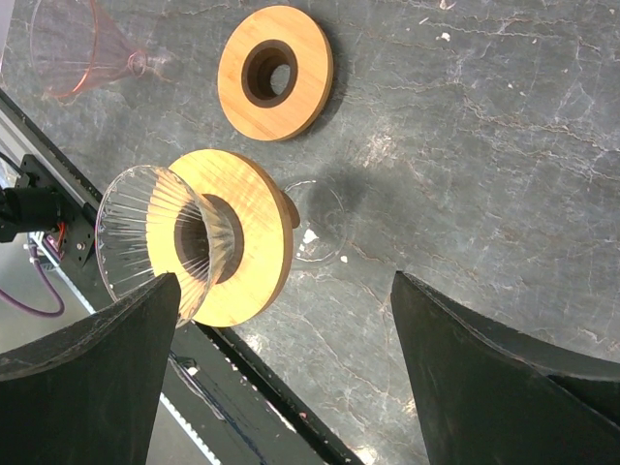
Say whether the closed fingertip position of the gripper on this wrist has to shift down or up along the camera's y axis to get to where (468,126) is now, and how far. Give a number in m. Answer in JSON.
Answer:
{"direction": "up", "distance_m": 0.101}

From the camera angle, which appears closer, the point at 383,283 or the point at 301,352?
the point at 383,283

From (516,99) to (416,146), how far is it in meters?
0.080

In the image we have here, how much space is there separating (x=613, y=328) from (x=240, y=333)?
33.3 centimetres

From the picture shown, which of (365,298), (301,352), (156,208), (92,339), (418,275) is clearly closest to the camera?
(92,339)

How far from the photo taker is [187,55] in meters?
0.457

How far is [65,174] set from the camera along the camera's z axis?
1.899ft

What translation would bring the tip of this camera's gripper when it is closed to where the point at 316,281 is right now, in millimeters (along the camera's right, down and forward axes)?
(15, 30, 260)

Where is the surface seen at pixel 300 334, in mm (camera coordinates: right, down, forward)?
(-10, 104, 422)

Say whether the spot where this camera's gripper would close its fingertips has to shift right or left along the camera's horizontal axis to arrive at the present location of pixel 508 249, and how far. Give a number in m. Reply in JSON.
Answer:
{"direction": "right", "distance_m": 0.162}

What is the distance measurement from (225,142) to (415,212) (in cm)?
21.4

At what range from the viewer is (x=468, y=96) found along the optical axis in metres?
0.332

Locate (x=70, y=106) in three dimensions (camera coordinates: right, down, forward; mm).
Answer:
(-334, -176, 562)

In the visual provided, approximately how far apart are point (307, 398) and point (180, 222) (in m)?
0.242

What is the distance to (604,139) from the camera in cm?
29.6

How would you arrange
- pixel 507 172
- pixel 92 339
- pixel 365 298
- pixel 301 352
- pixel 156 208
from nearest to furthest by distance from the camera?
pixel 92 339
pixel 156 208
pixel 507 172
pixel 365 298
pixel 301 352

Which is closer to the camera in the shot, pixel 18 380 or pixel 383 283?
pixel 18 380

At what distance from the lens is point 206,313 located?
28.5 centimetres

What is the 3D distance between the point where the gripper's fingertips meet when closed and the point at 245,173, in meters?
0.126

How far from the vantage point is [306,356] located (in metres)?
0.422

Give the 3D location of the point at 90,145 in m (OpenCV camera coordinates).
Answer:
(-0.296, -0.117, 0.548)

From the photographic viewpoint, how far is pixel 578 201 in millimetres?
305

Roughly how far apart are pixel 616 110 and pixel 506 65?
7.9 cm

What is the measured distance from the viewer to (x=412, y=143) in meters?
0.355

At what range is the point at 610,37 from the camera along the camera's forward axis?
0.947ft

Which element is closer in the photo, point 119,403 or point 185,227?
point 119,403

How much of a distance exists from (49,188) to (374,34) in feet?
1.610
